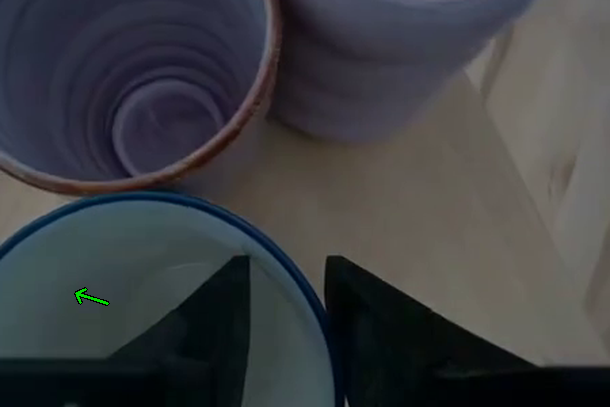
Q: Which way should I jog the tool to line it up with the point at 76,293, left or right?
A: left
